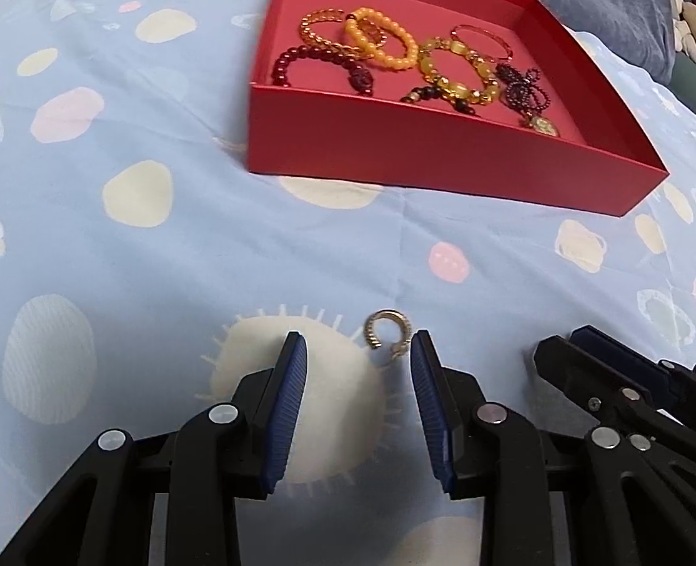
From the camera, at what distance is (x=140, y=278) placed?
0.429 feet

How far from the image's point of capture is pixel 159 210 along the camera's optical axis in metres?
0.14

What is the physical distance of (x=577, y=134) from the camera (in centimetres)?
24.2

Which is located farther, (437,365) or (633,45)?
(633,45)

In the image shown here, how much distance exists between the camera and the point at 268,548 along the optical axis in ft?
0.34

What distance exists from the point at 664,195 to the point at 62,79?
0.47m

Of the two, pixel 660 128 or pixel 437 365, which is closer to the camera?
pixel 437 365

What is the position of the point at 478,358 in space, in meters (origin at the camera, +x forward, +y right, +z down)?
(0.148, 0.052, 0.031)

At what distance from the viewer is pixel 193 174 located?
0.507 ft

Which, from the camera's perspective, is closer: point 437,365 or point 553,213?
point 437,365

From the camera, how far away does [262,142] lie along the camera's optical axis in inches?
5.71

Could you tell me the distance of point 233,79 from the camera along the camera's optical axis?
0.19 meters

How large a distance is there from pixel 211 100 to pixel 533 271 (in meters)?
0.19

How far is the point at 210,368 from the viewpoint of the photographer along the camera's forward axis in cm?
12.5

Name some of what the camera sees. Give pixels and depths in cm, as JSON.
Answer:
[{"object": "red open box", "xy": [443, 160], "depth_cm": 16.0}, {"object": "sheet", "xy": [105, 241], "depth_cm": 13.3}]

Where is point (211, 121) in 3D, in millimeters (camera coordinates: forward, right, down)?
(169, -68, -78)

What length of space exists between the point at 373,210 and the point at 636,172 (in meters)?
0.16

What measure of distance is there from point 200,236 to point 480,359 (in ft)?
0.40
